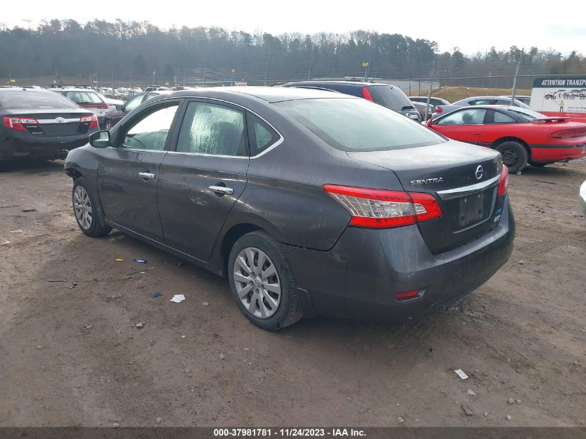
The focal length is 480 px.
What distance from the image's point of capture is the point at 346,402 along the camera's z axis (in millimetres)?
2689

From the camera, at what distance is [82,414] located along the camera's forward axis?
259 cm

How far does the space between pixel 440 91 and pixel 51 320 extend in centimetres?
3740

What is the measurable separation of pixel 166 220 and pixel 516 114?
8.34 metres

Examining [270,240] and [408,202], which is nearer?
[408,202]

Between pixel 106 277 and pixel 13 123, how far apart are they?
595cm

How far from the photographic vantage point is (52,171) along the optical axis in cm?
973

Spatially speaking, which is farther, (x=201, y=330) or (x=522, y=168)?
(x=522, y=168)

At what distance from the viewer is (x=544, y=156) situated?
9359mm

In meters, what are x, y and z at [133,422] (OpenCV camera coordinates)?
(-0.85, 1.08, 2.54)

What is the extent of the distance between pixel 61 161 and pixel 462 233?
10.4 meters

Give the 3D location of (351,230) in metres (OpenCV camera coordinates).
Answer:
(0.33, 0.06, 2.71)

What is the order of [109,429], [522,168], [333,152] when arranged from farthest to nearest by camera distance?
[522,168] → [333,152] → [109,429]

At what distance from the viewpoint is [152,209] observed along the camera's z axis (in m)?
4.23

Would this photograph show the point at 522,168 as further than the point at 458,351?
Yes

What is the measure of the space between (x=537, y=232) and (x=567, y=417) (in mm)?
3673

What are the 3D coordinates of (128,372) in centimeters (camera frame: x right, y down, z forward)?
(-102, 95, 296)

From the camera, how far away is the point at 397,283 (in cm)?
268

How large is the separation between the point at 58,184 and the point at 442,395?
7781 millimetres

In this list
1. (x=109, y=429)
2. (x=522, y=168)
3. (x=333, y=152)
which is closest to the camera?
(x=109, y=429)

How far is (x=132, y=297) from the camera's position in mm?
3977

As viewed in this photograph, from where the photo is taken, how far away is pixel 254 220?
323cm

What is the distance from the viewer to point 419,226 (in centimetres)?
273
